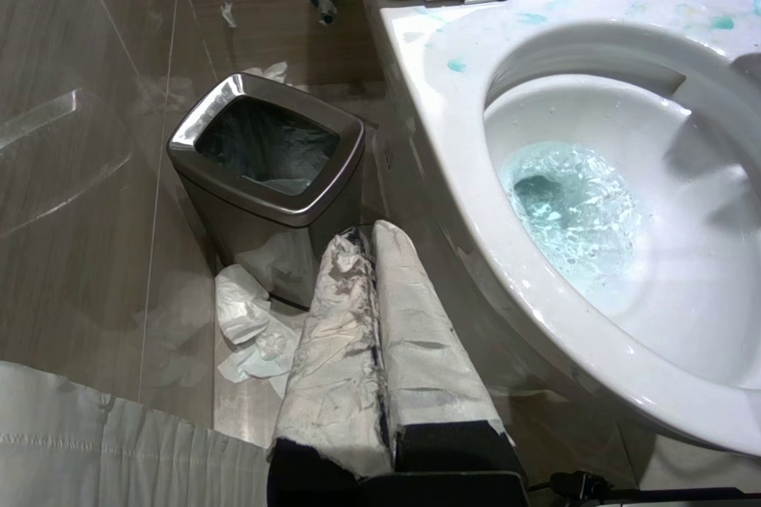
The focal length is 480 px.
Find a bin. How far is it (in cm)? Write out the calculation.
Location: (264, 148)
Edges: (219, 256), (313, 96)
Size in the image = √((313 - 219)² + (256 - 96)²) = 186 px
Physical size ≈ 28.9 cm
Distance = focal length × physical size / size in the image = 480 × 28.9 / 186 = 74.6 cm
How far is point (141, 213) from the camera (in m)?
0.521
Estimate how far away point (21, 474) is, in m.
0.157
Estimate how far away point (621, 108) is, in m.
0.559
